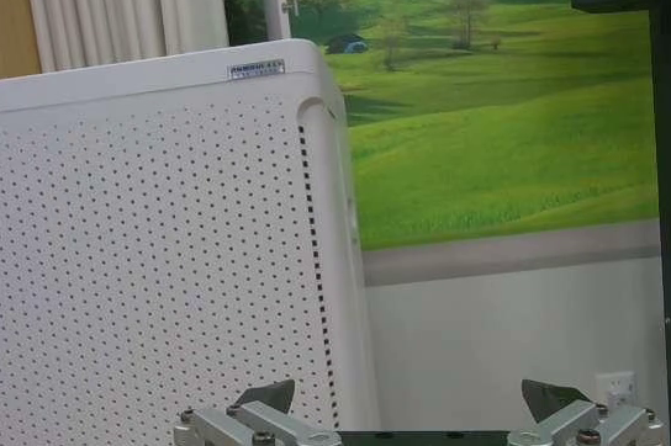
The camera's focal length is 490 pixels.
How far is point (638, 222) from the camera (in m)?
1.075
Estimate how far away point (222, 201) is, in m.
0.603
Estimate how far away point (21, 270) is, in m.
0.631
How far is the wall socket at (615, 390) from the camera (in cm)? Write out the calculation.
Real size ~ 8.2 cm
Opposite edges: (598, 391), (635, 389)
Size in pixels = sqrt((635 - 598)**2 + (391 - 389)**2) = 37 px
Depth = focal length * real size / size in pixels = 490 * 8.2 / 37 = 108.6 cm
